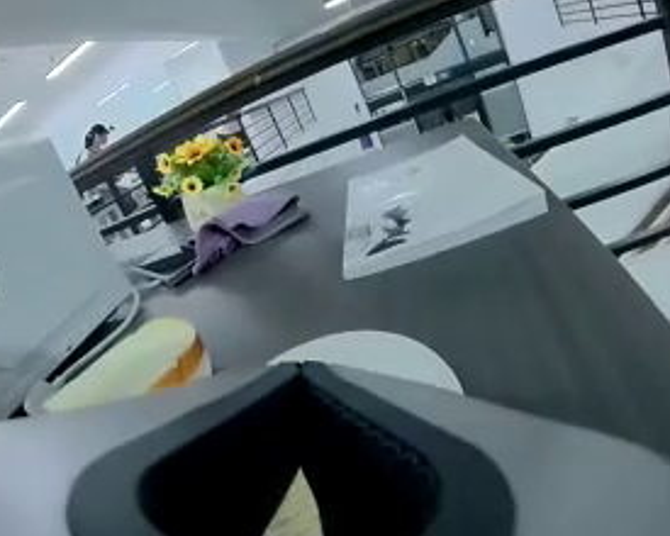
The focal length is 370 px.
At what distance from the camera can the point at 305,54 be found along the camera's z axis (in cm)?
71.3

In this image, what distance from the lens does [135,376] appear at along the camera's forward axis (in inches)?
10.51

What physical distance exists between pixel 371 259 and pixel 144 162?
0.888 metres

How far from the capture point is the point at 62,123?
4895 mm

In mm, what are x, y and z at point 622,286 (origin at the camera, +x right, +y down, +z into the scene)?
(173, 18, 197)

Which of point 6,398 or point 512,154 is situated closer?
point 6,398

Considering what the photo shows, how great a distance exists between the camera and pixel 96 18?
7.550 feet

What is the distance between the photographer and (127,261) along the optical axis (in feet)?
2.342

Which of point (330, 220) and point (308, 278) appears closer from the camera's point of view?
point (308, 278)

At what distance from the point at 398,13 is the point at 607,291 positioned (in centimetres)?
68.9

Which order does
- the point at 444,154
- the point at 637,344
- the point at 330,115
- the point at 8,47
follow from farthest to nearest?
the point at 330,115
the point at 8,47
the point at 444,154
the point at 637,344

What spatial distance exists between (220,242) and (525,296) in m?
0.405

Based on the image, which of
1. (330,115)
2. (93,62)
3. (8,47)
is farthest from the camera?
(330,115)

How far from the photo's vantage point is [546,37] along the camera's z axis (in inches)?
216.93

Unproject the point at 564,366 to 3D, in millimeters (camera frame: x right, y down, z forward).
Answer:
(117, 55, 179)

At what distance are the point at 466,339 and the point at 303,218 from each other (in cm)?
35.1

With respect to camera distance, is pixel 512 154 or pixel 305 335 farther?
pixel 512 154

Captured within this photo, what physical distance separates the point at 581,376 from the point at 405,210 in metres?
0.254

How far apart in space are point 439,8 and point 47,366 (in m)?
0.883

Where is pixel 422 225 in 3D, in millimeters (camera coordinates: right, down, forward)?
(83, -39, 345)

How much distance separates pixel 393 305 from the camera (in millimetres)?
284

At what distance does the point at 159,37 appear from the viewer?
3194mm

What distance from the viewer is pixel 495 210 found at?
0.305 m
